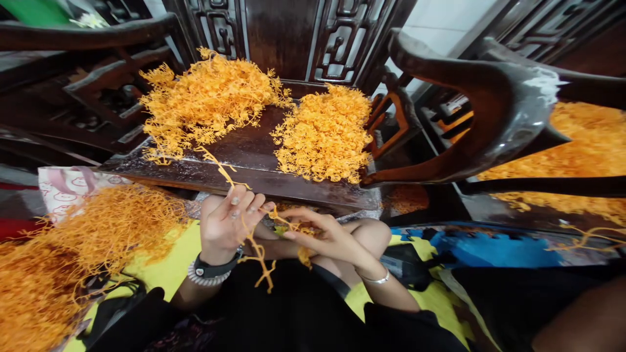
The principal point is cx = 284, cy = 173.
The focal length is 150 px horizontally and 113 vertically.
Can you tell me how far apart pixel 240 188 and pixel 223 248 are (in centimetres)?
11.4

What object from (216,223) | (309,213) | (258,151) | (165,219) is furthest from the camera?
(165,219)

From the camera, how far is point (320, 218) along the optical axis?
0.705 ft

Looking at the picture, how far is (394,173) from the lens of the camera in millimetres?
332

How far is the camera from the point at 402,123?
0.253 metres

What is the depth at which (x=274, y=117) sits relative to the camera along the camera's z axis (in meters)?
0.516

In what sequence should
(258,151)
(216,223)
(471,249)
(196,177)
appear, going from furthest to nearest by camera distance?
(471,249) > (258,151) > (196,177) > (216,223)

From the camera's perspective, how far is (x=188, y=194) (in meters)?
0.551

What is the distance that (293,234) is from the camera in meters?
0.203

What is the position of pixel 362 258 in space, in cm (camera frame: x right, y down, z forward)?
(10.4, 15.0, 20.5)

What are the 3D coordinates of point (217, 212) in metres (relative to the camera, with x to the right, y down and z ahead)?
(-0.083, 0.064, 0.191)

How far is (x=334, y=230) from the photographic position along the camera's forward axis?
0.682ft

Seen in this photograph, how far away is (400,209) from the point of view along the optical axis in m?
0.675

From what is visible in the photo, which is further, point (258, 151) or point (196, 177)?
point (258, 151)

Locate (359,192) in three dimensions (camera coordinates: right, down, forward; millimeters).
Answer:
(163, 56, 337)

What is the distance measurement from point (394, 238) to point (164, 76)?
0.945 meters

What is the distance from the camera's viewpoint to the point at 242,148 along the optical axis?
407mm

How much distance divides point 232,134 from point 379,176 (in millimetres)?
402

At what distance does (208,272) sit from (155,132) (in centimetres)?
39.0

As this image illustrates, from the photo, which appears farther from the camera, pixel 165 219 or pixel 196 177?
pixel 165 219

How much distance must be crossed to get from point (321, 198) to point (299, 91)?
0.486 metres

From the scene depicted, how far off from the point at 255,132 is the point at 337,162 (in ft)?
0.861

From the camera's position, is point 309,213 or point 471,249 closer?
point 309,213
